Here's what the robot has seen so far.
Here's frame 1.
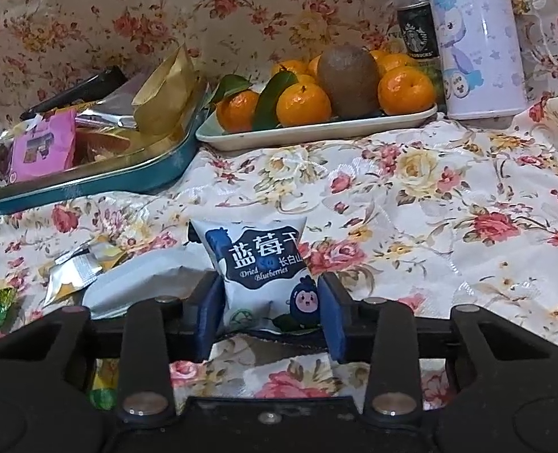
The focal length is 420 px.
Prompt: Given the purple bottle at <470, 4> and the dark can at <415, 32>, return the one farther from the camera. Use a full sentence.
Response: For the purple bottle at <470, 4> versus the dark can at <415, 32>, the deeper object is the dark can.

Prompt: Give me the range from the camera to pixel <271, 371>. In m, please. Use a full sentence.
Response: Pixel <271, 371> lies at roughly 0.15 m from the camera.

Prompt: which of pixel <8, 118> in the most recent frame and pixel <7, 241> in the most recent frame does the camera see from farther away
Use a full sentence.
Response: Depth comparison of pixel <8, 118> in the most recent frame and pixel <7, 241> in the most recent frame: the farther is pixel <8, 118> in the most recent frame.

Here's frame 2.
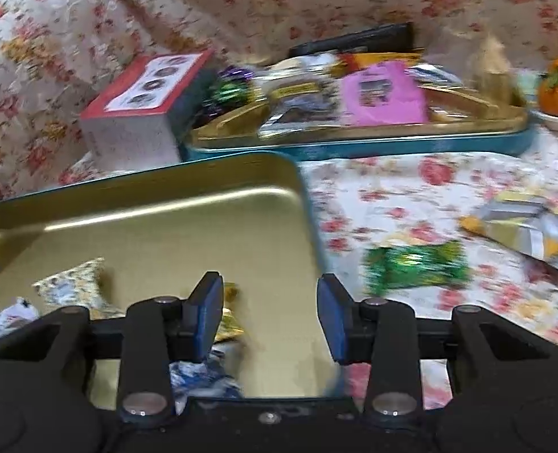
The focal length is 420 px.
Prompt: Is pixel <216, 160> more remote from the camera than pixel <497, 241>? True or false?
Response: true

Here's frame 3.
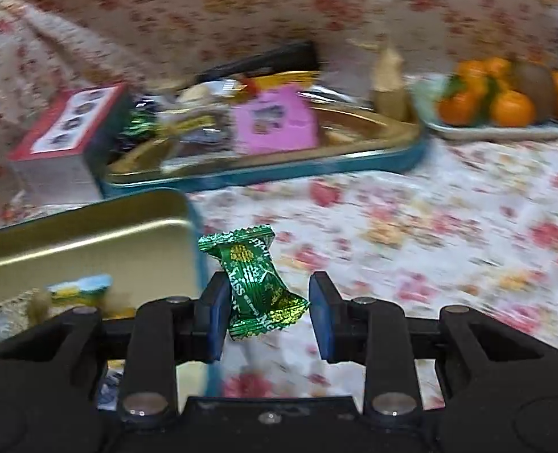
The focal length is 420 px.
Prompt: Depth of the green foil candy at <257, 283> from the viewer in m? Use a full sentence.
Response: Relative to the camera, the green foil candy at <257, 283> sits at a depth of 0.15 m.

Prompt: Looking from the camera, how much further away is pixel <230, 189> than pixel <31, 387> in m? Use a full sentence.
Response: The front-to-back separation from pixel <31, 387> back to pixel <230, 189> is 0.30 m.

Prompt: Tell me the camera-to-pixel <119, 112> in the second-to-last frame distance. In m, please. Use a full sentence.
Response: Pixel <119, 112> in the second-to-last frame lies at roughly 0.35 m from the camera.

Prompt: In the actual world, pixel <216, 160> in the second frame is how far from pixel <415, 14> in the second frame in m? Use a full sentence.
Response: distance from pixel <216, 160> in the second frame to pixel <415, 14> in the second frame is roughly 0.29 m

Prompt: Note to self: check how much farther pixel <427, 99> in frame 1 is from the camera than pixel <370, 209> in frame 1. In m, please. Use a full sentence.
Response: The range offset of pixel <427, 99> in frame 1 beyond pixel <370, 209> in frame 1 is 0.06 m.

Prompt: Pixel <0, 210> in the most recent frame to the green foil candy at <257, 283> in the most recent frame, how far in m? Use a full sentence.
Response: From pixel <0, 210> in the most recent frame to the green foil candy at <257, 283> in the most recent frame it is 0.42 m.

